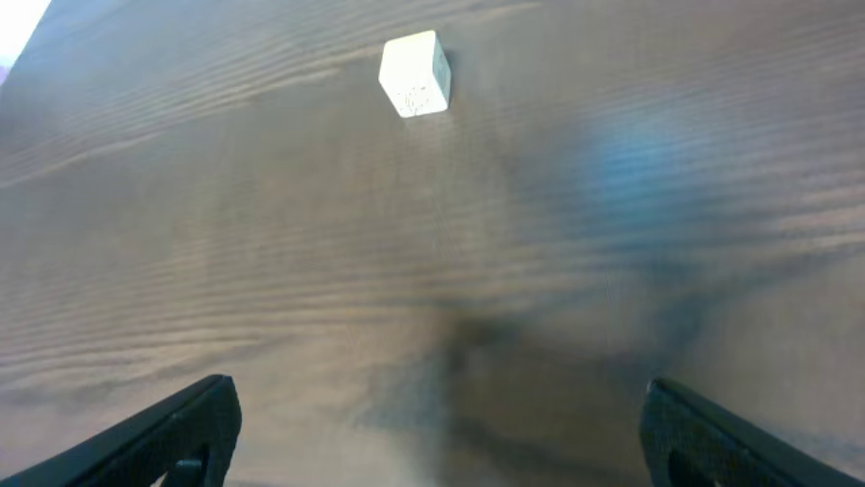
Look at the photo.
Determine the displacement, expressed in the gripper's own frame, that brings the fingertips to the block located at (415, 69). 0.4 in to the left, 2.1 in up, 6.7 in forward
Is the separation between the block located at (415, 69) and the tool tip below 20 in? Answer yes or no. yes
